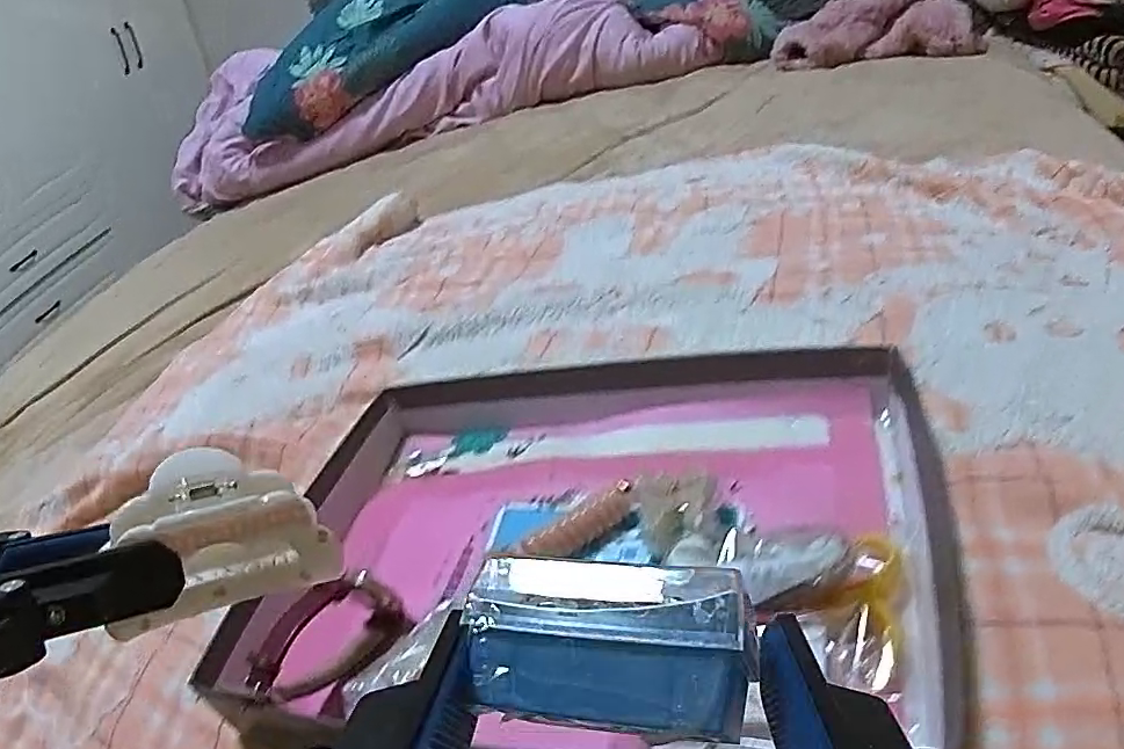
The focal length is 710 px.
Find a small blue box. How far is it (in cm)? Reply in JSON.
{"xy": [651, 654], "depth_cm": 9.7}
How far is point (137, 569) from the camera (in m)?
0.149
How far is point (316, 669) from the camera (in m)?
0.303
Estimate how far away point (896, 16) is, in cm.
118.9
